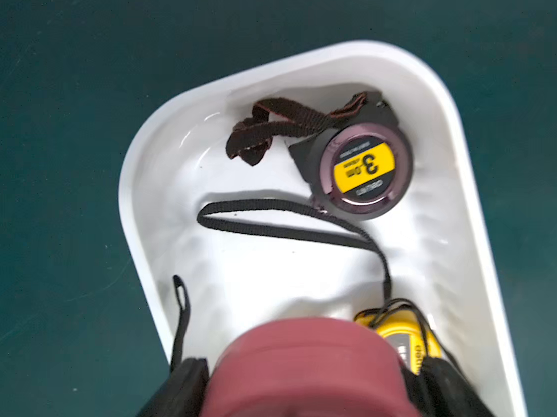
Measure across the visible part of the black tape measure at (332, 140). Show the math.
True span ~ 9.1 cm
Opposite edges: (261, 100), (408, 184)
Span in pixels = sqrt((408 - 261)**2 + (184 - 100)**2) = 169 px
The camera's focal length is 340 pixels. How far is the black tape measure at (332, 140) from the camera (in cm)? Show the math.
Depth = focal length * true span / span in pixels = 340 * 9.1 / 169 = 18.3 cm
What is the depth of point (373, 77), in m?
0.178
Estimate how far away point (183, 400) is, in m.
0.076
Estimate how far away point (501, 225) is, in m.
0.235
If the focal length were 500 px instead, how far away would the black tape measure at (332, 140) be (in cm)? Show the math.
Depth = focal length * true span / span in pixels = 500 * 9.1 / 169 = 26.9 cm
